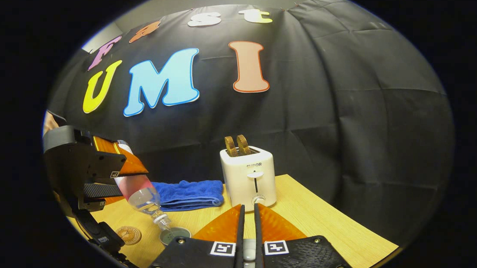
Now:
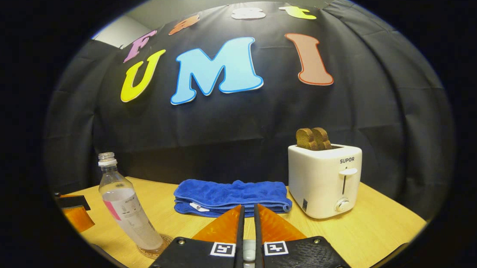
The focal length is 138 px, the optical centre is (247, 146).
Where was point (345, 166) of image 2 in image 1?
[254, 170]
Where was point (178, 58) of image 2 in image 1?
[131, 70]
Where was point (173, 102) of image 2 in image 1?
[125, 114]
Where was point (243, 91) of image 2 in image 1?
[182, 104]
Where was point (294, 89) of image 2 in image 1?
[229, 97]
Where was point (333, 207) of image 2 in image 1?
[251, 203]
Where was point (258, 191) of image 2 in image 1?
[198, 189]
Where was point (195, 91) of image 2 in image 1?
[143, 104]
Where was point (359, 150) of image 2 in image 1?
[270, 155]
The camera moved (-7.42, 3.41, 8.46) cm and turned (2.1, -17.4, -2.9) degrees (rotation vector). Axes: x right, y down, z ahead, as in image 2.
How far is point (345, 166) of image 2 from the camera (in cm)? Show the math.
Match in image 1: (254, 170)
Lens distortion: too large to triangulate
Depth by eye: about 20.2 cm
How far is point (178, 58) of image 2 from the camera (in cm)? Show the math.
Match in image 1: (131, 70)
Lens distortion: too large to triangulate
Depth by eye: about 44.1 cm
